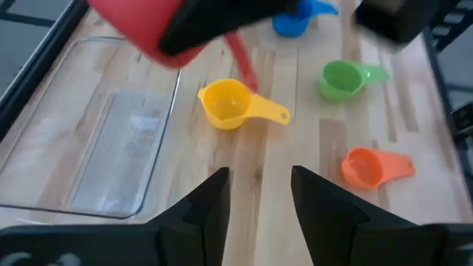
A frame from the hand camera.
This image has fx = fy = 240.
In a horizontally flipped copy of this photo, which side of the green measuring cup at pixel [345, 76] would the yellow cup at pixel [232, 104] be on: left or right? Answer: right
Sweeping your eyes across this photo in one direction, from which side, right or left, should you start so that the yellow cup at pixel [232, 104] is seen before the green measuring cup at pixel [345, 76]? Answer: left
Suppose the wrist-camera picture is spun 180 degrees. Of the blue measuring cup at pixel [290, 23] or the yellow cup at pixel [232, 104], which ends up closer to the image's bottom? Answer: the blue measuring cup
